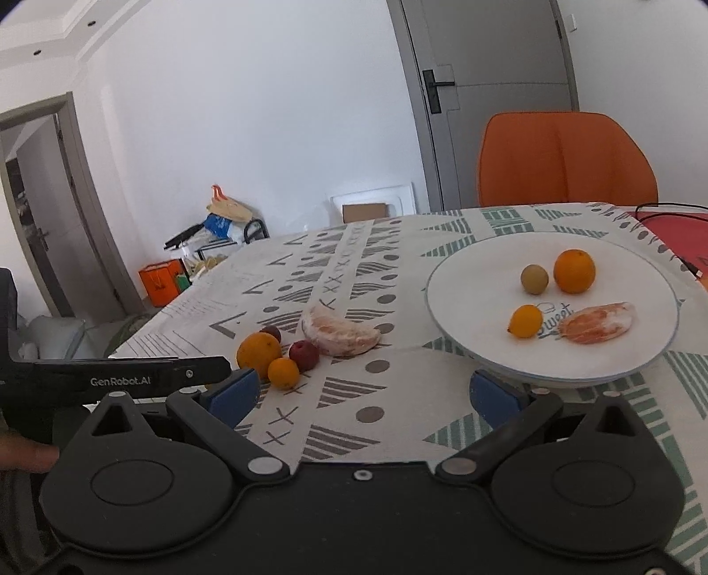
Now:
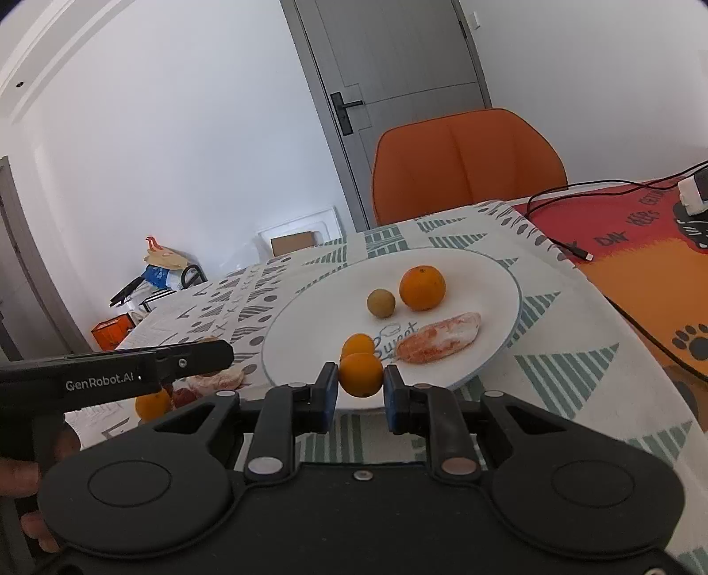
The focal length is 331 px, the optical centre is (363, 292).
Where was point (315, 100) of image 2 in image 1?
[406, 73]
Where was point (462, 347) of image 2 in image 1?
[620, 333]
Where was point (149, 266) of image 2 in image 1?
[211, 214]
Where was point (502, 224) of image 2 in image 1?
[620, 227]
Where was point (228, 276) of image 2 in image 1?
[327, 230]
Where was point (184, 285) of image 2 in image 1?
[246, 238]
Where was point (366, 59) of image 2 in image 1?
[461, 42]
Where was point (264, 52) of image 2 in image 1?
[357, 19]
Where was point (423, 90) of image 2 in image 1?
[514, 82]
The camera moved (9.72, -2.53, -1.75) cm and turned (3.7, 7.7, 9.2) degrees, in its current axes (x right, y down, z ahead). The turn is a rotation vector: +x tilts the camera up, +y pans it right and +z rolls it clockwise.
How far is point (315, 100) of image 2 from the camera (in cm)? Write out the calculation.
In image 1: (406, 73)
Lens distortion: too large to triangulate
Depth by eye ≈ 146.3 cm
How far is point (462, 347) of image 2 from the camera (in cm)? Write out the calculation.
In image 1: (620, 333)
Lens distortion: too large to triangulate
Depth by eye ≈ 23.3 cm
